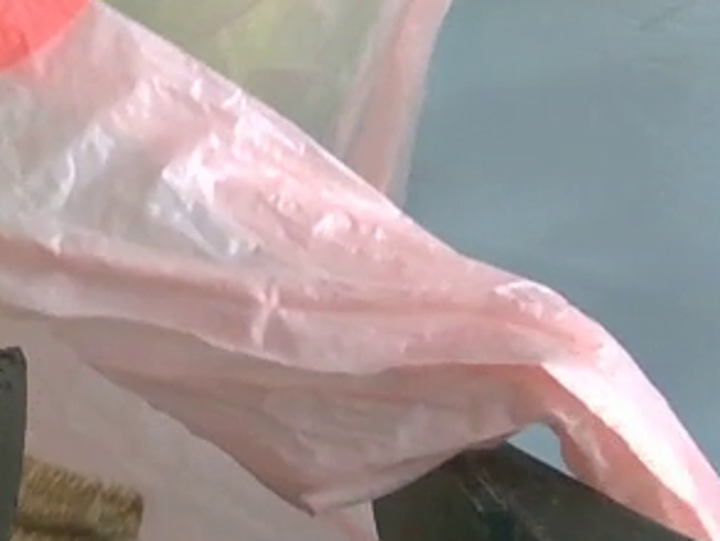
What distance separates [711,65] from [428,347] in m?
0.592

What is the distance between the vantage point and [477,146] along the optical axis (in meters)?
0.742

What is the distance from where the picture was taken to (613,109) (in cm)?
68.7

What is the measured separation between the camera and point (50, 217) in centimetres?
10.8

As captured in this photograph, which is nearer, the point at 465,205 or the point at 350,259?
the point at 350,259

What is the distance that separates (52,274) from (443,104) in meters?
0.650

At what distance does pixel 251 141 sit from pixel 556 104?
0.614 metres

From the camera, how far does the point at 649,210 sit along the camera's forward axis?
2.308ft

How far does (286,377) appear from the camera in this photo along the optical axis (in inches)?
4.21

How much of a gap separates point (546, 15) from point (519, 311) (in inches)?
23.93

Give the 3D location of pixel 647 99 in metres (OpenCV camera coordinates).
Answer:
(0.172, -0.104, 0.675)

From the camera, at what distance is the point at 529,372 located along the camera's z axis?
10.3 centimetres

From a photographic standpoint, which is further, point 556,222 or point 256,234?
point 556,222

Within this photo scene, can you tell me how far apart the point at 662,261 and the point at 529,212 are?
9.0 centimetres

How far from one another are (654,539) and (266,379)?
0.129 ft

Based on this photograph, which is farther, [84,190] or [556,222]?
[556,222]

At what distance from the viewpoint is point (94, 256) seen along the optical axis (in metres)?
0.107

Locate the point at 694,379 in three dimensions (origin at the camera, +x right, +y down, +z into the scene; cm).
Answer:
(21.6, 7.2, 73.6)

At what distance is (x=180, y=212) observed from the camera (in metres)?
0.108

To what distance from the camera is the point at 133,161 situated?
10.9 cm

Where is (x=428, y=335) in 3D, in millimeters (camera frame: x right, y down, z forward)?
(6, 6, 105)
